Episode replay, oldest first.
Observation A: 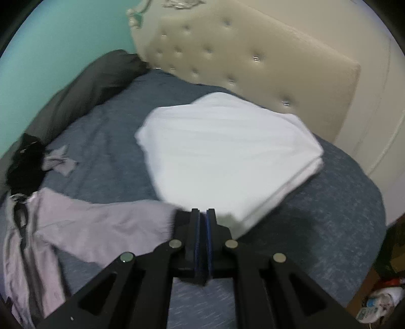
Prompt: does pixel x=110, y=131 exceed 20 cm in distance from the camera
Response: yep

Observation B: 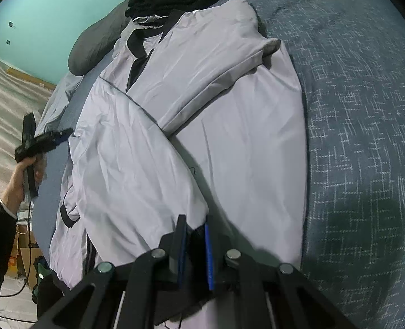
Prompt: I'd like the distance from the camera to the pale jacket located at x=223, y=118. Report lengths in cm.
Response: 14.1 cm

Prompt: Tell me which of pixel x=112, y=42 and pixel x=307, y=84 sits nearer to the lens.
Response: pixel x=307, y=84

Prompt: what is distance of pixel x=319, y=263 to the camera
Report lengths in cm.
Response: 7.4 cm

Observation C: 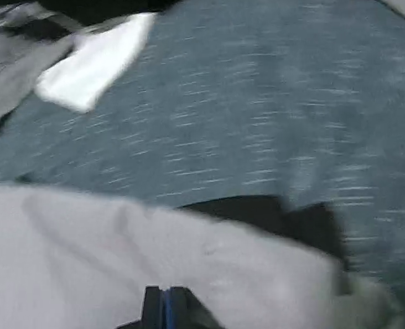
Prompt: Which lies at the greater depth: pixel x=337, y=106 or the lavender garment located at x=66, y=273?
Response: pixel x=337, y=106

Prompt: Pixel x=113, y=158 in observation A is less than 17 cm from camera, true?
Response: nope

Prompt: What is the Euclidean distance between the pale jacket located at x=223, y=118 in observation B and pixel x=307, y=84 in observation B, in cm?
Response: 8.3 cm

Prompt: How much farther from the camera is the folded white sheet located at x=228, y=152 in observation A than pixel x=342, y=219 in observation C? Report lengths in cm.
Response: 6.3 cm

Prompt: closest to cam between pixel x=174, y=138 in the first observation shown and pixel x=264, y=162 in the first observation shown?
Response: pixel x=264, y=162 in the first observation shown

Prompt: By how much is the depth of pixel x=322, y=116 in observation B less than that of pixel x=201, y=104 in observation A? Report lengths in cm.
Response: 18.1 cm

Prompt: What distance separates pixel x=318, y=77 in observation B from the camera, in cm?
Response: 11.4 cm

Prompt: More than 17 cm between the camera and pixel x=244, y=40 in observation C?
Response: yep

